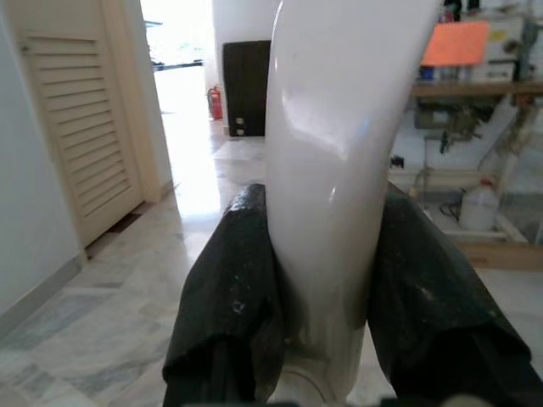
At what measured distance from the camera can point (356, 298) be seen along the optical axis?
65 mm

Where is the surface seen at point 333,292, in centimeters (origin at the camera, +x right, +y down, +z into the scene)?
(1.0, 1.7, 6.2)

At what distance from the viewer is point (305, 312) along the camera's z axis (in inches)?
2.55

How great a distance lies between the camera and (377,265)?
0.063m

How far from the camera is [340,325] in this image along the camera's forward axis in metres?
0.067

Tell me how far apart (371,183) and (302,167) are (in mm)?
11

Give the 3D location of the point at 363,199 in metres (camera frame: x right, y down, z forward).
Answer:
(0.014, 0.000, 0.056)

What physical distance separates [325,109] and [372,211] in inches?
0.74

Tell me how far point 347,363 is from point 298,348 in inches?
0.55

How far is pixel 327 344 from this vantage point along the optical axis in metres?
0.069

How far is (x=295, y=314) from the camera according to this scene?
6.5 cm

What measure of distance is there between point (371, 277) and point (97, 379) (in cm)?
110.0

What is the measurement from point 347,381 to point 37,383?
1155 mm

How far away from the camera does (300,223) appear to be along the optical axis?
0.058 m

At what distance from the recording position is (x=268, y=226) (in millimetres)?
63

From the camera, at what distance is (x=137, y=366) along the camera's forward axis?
0.949m

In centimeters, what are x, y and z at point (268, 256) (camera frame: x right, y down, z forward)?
(-0.1, 1.0, 6.0)
